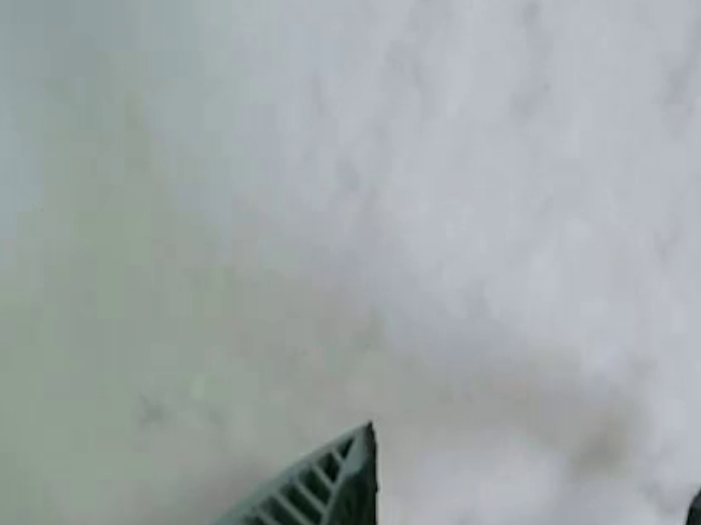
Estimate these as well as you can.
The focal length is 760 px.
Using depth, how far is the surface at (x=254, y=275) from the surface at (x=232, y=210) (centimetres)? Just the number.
1.4
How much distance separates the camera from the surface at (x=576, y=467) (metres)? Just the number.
0.139
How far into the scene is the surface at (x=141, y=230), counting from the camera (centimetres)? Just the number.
15.9
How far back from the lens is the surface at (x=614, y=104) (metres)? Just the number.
0.141
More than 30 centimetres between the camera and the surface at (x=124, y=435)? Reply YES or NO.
NO
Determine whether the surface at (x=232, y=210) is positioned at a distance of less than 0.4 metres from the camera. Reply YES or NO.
YES
